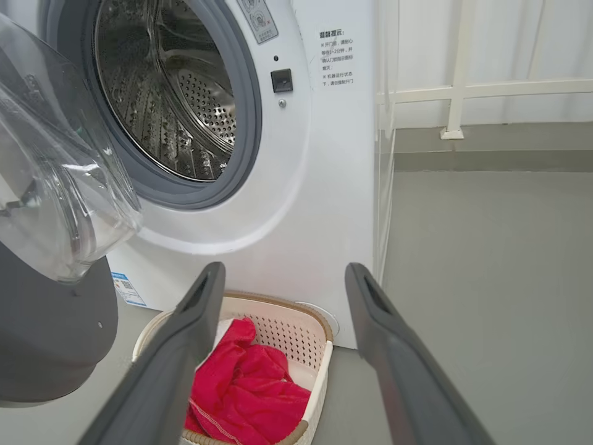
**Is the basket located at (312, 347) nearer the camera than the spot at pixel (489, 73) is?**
yes

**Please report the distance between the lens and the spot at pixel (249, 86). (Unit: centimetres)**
35.2 cm

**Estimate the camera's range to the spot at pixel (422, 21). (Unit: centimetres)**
108.3 cm

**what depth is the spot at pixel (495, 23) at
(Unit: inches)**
40.8 in

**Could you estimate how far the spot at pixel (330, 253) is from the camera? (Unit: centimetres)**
43.3 cm

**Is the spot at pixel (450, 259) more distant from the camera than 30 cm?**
yes

